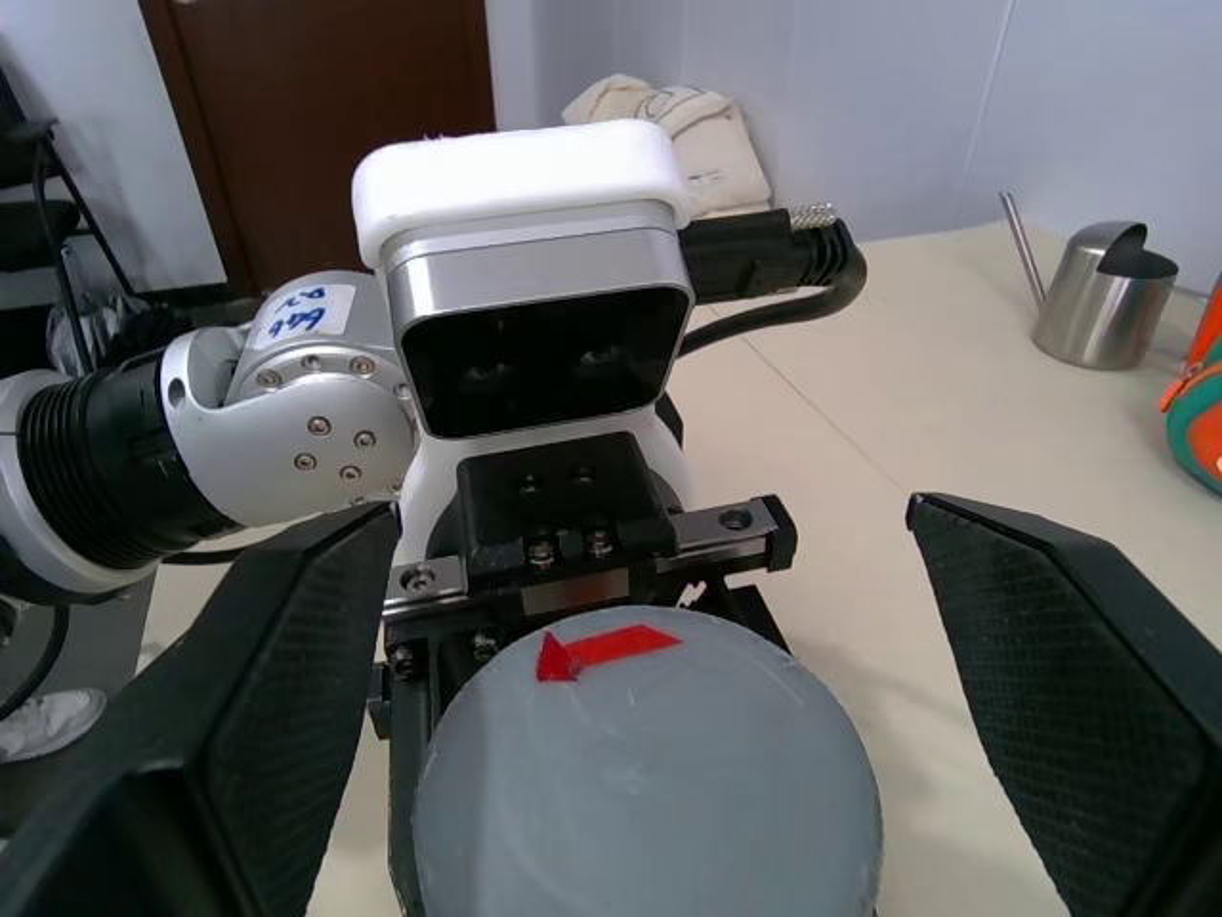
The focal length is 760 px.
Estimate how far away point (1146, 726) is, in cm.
6.0
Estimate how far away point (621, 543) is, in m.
0.130
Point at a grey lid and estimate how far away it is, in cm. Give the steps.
Position in the image: (694, 778)
Edge pixels: (428, 762), (867, 762)
Span in the image = 867 - 428 = 439 px
True span ≈ 4.9 cm
Distance = focal length × true span / span in the image = 760 × 4.9 / 439 = 8.5 cm
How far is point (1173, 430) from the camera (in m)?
0.445
